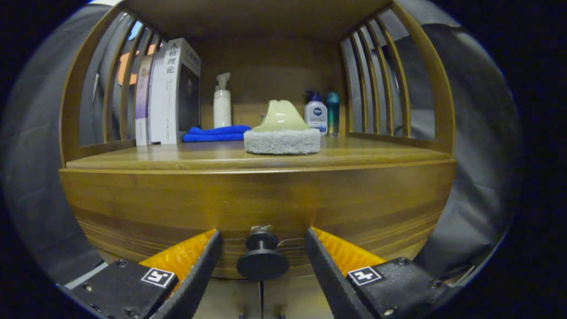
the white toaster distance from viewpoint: white toaster not visible
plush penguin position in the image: can't see any plush penguin
